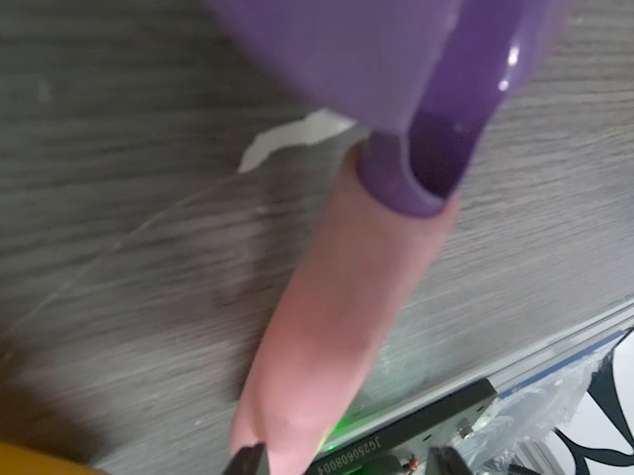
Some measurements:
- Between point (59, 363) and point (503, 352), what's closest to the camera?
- Point (59, 363).
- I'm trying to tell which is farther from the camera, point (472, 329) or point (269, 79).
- Point (472, 329).
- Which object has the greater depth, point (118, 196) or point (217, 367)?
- Point (217, 367).
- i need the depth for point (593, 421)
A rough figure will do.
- 43 centimeters.
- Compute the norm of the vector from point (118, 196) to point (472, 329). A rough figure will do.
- 16 centimeters.
